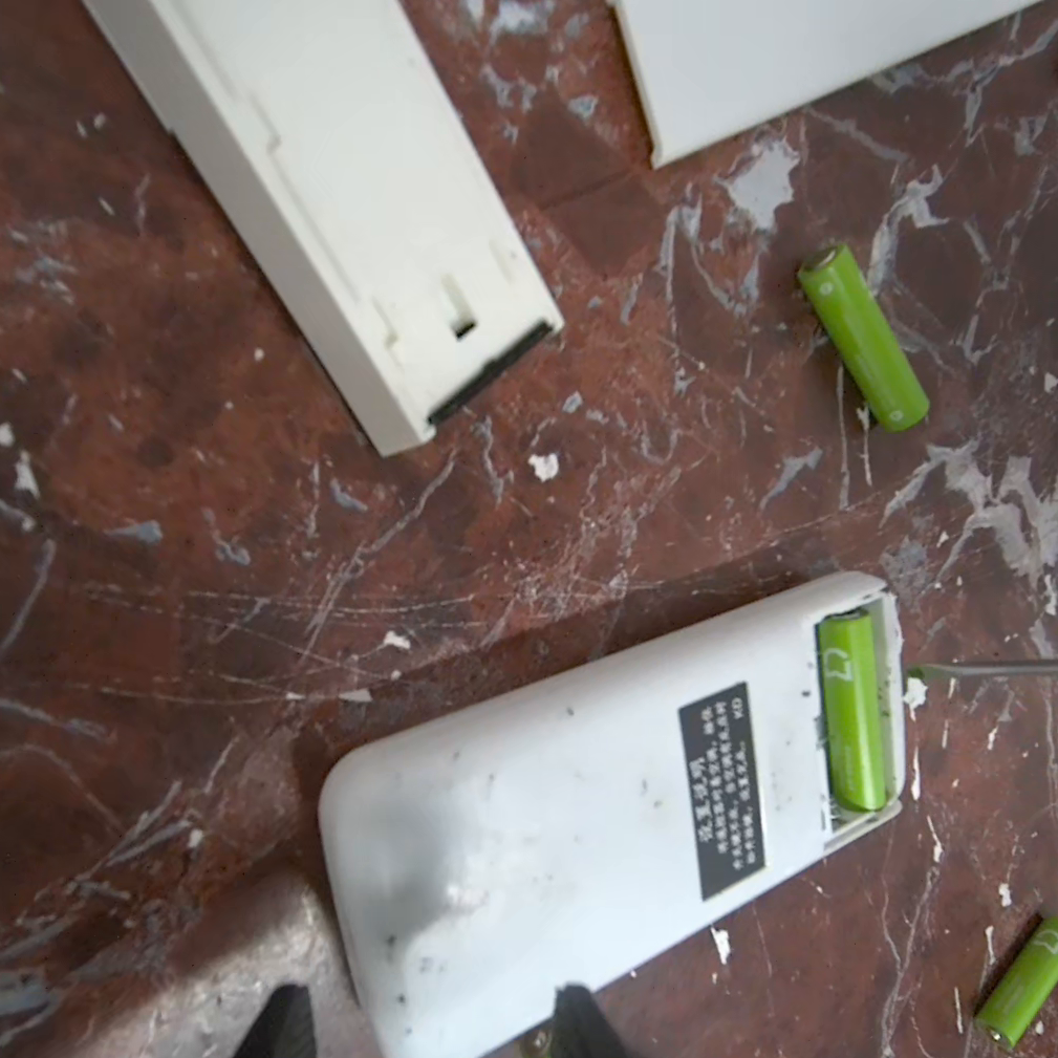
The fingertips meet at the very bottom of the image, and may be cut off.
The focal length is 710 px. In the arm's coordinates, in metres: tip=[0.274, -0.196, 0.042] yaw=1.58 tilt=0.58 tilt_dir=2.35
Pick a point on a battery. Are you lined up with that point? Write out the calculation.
Battery: at (1029, 981)
Spot straight below the gripper: (383, 972)
Gap right in the image ~ 0.211 m
Gap up in the image ~ -0.058 m
Image right, in the arm's axes = (cos(yaw), sin(yaw)) = (cos(1.58), sin(1.58)) = (-0.009, 1.000)
Image up, in the arm's axes = (-sin(yaw), cos(yaw)) = (-1.000, -0.009)
Move = gap right * image right + gap up * image up = 0.211 * (-0.009, 1.000) + (-0.058) * (-1.000, -0.009) = (0.056, 0.212) m
New position = tip + move = (0.274, -0.196) + (0.056, 0.212) = (0.330, 0.016) m
Length of the move = sqrt(0.056**2 + 0.212**2) = 0.219 m
Lined up (within 0.02 m)? 0.219 >= 0.02, so no
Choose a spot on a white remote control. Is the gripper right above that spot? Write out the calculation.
White remote control: at (576, 816)
Spot straight below the gripper: (383, 972)
Gap right in the image ~ 0.035 m
Gap up in the image ~ 0.019 m
Image right, in the arm's axes = (cos(yaw), sin(yaw)) = (cos(1.58), sin(1.58)) = (-0.009, 1.000)
Image up, in the arm's axes = (-sin(yaw), cos(yaw)) = (-1.000, -0.009)
Move = gap right * image right + gap up * image up = 0.035 * (-0.009, 1.000) + 0.019 * (-1.000, -0.009) = (-0.019, 0.035) m
New position = tip + move = (0.274, -0.196) + (-0.019, 0.035) = (0.255, -0.161) m
Length of the move = sqrt((-0.019)**2 + 0.035**2) = 0.040 m
Lined up (within 0.02 m)? 0.040 >= 0.02, so no
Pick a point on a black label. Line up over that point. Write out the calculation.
Black label: at (722, 790)
Spot straight below the gripper: (383, 972)
Gap right in the image ~ 0.069 m
Gap up in the image ~ 0.018 m
Image right, in the arm's axes = (cos(yaw), sin(yaw)) = (cos(1.58), sin(1.58)) = (-0.009, 1.000)
Image up, in the arm's axes = (-sin(yaw), cos(yaw)) = (-1.000, -0.009)
Move = gap right * image right + gap up * image up = 0.069 * (-0.009, 1.000) + 0.018 * (-1.000, -0.009) = (-0.019, 0.069) m
New position = tip + move = (0.274, -0.196) + (-0.019, 0.069) = (0.255, -0.127) m
Length of the move = sqrt((-0.019)**2 + 0.069**2) = 0.072 m
Already lined up (within 0.02 m)? 0.072 >= 0.02, so no
